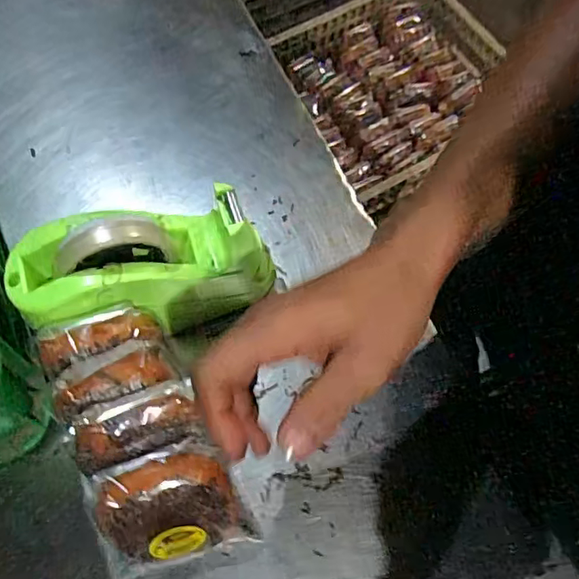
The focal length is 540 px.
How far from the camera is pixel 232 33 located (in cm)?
63.2

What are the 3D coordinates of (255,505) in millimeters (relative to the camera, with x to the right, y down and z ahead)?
(-28, 171, 408)

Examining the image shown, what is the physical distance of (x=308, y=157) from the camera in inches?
22.02

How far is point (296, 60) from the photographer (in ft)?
4.065

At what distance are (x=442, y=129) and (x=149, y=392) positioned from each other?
98.2 centimetres

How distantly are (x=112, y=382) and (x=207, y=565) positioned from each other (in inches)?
6.41

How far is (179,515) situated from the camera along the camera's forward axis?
347mm

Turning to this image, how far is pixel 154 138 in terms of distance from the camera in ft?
1.809

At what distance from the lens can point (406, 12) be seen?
1.308 meters

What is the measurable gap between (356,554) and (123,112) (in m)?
0.469

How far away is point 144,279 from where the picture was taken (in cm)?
38.9

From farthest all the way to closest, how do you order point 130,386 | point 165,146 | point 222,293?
point 165,146, point 222,293, point 130,386

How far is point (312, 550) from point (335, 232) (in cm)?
27.9

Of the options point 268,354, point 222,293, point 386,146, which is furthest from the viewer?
point 386,146

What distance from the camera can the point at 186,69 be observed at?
0.602 meters

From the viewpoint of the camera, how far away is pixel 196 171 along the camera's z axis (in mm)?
545

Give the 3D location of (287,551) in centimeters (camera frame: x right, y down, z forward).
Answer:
(-0.3, 20.3, 39.8)

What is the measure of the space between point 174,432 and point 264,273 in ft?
0.515

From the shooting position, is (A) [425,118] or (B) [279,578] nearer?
(B) [279,578]

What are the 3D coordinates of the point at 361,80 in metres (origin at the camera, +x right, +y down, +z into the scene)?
(0.139, -0.431, 1.238)

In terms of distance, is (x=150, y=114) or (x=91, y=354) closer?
(x=91, y=354)

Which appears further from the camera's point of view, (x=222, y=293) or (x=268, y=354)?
(x=222, y=293)

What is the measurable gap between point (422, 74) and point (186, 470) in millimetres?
1106
